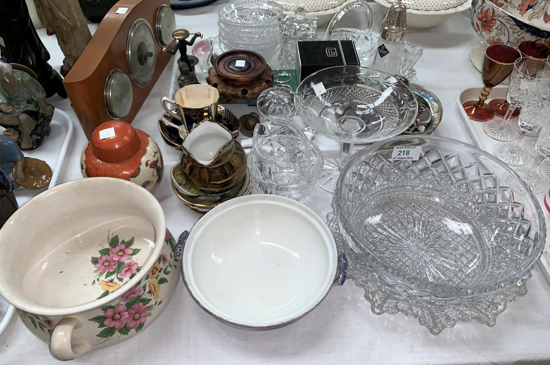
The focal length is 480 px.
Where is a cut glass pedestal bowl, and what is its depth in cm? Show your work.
Pixel: (437, 231)
Opposite edges: (337, 190), (532, 268)
Apparent size = √((532 − 337)² + (268 − 190)²) = 210 px
True size ≈ 29.1 cm
Distance from the camera = focal length × true size ÷ apparent size = 480 × 29.1 ÷ 210 = 66.5 cm
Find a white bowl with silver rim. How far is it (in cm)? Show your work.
Pixel: (261, 262)
Opposite edges: (183, 265), (344, 257)
Apparent size = √((344 − 183)² + (265 − 257)²) = 161 px
True size ≈ 20.4 cm
Distance from the camera = focal length × true size ÷ apparent size = 480 × 20.4 ÷ 161 = 60.8 cm
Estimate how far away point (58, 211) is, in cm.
60.2
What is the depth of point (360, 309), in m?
0.615
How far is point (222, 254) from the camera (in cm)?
62.4
